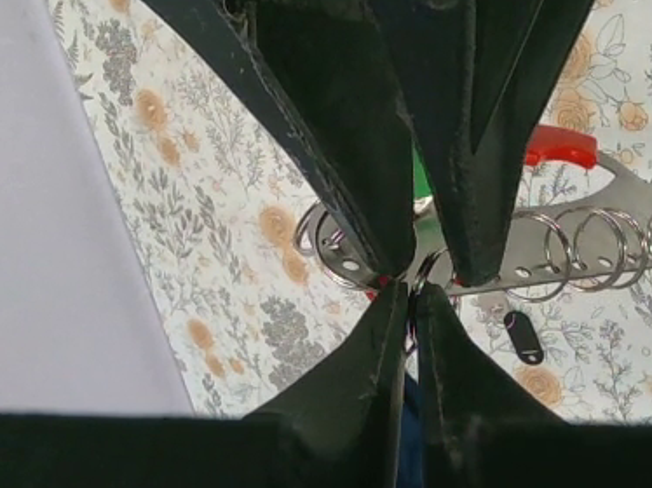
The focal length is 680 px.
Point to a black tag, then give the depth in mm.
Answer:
[523,337], 501 mm

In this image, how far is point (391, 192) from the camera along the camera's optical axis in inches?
5.76

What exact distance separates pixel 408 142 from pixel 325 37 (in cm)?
3.7

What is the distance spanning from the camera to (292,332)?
0.681 meters

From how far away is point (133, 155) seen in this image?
0.717 m

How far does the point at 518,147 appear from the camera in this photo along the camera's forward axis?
13.3 centimetres

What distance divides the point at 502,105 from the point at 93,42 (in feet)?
2.066

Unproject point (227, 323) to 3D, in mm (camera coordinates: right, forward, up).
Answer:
(-101, 742, -83)

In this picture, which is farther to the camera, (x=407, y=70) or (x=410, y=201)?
(x=410, y=201)

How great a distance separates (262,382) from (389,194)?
2.070 ft

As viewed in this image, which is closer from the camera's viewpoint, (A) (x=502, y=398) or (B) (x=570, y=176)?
(A) (x=502, y=398)

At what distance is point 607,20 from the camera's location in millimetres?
367

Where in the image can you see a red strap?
(563, 145)

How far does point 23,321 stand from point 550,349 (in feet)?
1.730

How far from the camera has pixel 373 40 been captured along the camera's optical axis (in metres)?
0.135

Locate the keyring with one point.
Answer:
[607, 241]

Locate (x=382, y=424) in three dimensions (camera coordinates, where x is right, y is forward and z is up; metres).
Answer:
(0.007, 0.077, -0.020)

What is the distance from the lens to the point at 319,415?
0.255 feet

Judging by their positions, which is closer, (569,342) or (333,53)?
(333,53)

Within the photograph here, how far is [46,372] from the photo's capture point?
29.74 inches
